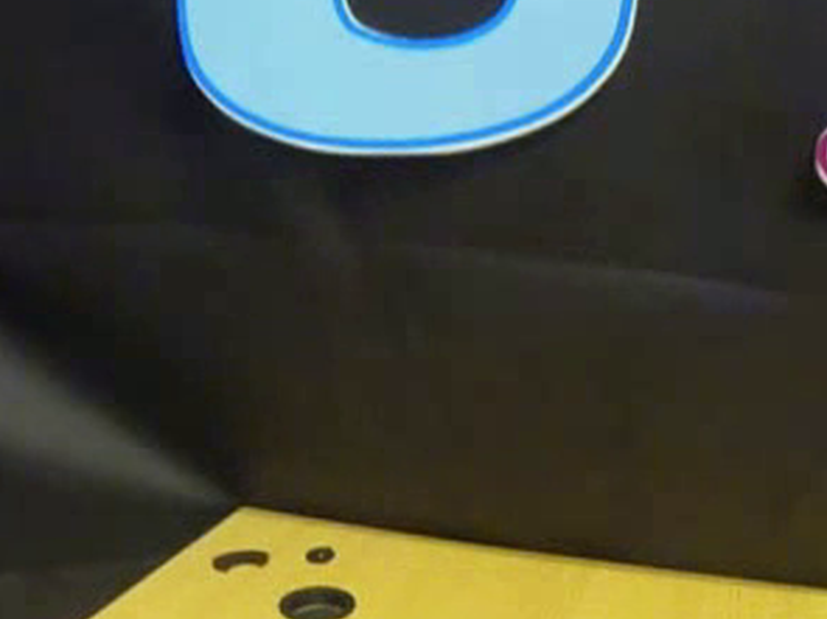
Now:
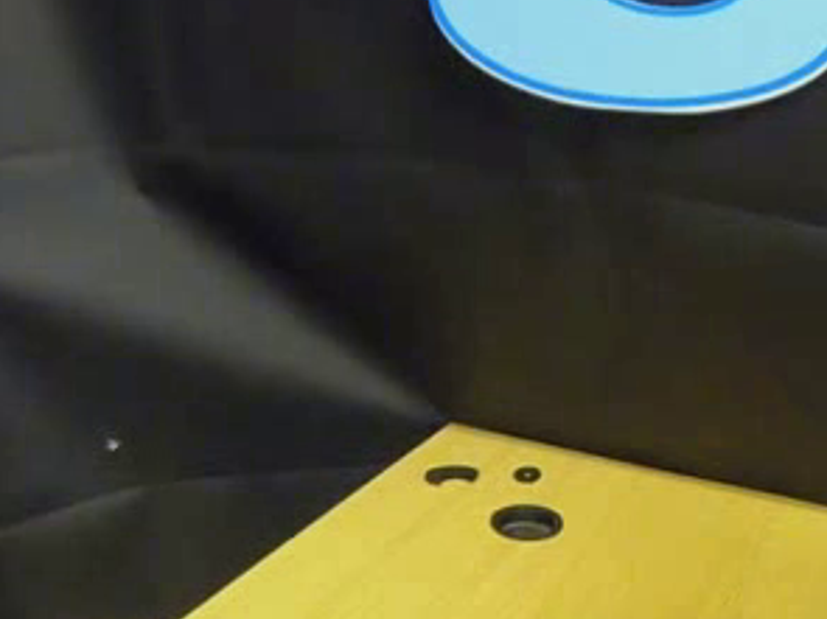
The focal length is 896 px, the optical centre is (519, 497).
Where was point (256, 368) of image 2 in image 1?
[32, 452]
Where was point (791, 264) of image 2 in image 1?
[568, 306]
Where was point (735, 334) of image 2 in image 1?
[516, 386]
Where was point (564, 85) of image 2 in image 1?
[321, 131]
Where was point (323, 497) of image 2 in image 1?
[109, 588]
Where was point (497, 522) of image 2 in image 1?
[287, 606]
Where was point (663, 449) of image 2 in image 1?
[454, 514]
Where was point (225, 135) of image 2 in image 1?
out of view
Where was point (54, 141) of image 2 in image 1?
out of view
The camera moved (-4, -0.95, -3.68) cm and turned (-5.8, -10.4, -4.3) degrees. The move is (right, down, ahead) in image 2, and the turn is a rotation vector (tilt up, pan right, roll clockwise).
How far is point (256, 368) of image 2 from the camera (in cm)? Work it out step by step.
Same point in image 1: (32, 452)
Lens distortion: too large to triangulate
Depth ≈ 74.5 cm
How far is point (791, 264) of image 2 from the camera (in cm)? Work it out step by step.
Same point in image 1: (568, 306)
Lens distortion: too large to triangulate
Depth ≈ 56.1 cm
